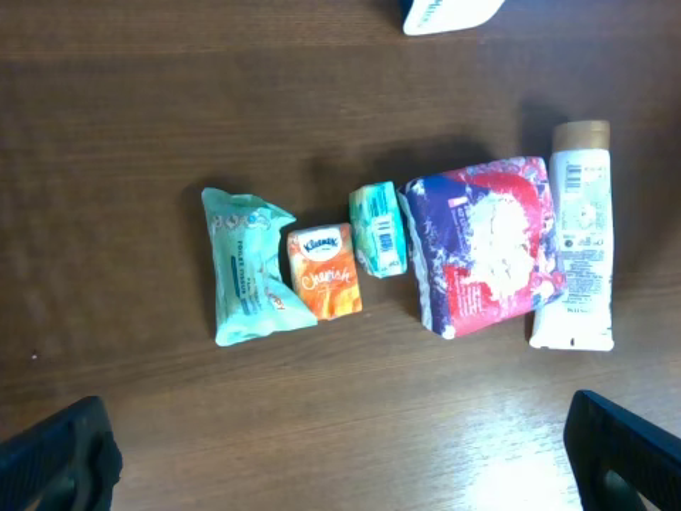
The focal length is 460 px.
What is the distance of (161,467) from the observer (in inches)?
15.12

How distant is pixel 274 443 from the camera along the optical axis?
403 mm

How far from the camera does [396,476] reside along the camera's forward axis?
0.427m

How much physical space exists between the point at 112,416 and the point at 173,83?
279 millimetres

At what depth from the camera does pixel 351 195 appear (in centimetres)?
38.2

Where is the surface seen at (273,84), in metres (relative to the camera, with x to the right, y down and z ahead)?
(-0.058, -0.147, 0.395)

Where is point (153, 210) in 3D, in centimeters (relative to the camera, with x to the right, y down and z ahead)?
(-15.3, -3.7, 37.8)

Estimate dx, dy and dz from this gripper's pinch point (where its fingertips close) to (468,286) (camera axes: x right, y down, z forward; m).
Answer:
(0.103, -0.009, 0.274)

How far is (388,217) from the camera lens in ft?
1.201

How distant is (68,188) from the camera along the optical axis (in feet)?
1.195

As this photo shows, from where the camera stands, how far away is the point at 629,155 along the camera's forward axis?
470 millimetres

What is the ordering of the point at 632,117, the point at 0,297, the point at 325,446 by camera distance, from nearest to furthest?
the point at 0,297, the point at 325,446, the point at 632,117

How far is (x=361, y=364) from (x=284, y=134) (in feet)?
0.704

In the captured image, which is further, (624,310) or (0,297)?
(624,310)

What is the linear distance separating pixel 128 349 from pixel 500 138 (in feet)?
1.256

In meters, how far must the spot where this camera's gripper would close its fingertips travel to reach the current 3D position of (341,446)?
0.349

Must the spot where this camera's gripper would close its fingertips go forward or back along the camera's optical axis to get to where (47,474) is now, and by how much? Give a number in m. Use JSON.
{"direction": "back", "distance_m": 0.020}

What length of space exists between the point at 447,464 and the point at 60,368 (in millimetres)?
352

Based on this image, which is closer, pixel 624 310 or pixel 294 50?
pixel 294 50

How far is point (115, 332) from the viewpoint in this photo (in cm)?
37.4

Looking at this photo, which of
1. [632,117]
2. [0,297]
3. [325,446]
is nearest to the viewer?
[0,297]

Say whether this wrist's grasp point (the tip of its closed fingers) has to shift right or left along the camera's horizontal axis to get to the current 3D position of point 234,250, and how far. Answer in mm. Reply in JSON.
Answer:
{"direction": "left", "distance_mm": 79}

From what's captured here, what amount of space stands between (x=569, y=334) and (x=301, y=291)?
260mm

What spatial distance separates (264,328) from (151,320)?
96 mm

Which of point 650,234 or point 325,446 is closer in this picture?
point 325,446

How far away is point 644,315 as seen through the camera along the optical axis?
0.479 m

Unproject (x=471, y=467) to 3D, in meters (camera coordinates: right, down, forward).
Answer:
(0.127, 0.205, 0.443)
